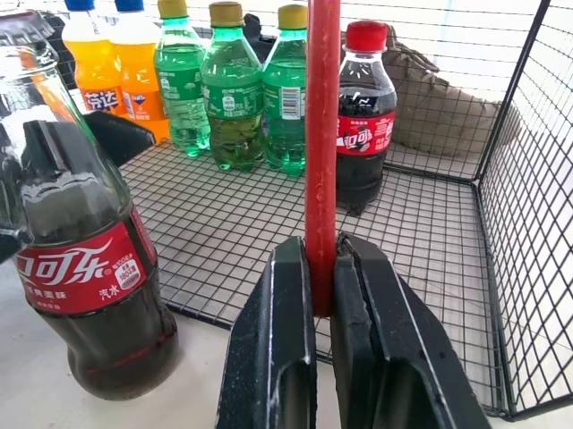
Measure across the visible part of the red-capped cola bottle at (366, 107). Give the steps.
Physical size ~ 15.0 cm
Edges: (363, 210), (370, 20)
Size in the image = sqrt((370 - 363)**2 + (210 - 20)**2) = 190 px
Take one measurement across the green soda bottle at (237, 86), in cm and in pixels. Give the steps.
Physical size ~ 5.5 cm
Edges: (203, 86), (261, 86)
Size in the image = 261 - 203 = 58 px
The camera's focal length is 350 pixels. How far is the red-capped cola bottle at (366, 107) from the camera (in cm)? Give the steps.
Depth = focal length * physical size / size in the image = 350 * 15.0 / 190 = 27.6 cm
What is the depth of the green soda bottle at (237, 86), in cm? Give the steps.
Depth = focal length * physical size / size in the image = 350 * 5.5 / 58 = 33.2 cm
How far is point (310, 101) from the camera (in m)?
0.078
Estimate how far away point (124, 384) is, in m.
0.182
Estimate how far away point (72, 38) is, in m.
0.378
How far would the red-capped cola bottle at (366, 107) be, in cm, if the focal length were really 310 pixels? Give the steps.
Depth = focal length * physical size / size in the image = 310 * 15.0 / 190 = 24.5 cm
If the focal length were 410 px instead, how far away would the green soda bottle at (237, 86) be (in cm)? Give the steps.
Depth = focal length * physical size / size in the image = 410 * 5.5 / 58 = 38.9 cm
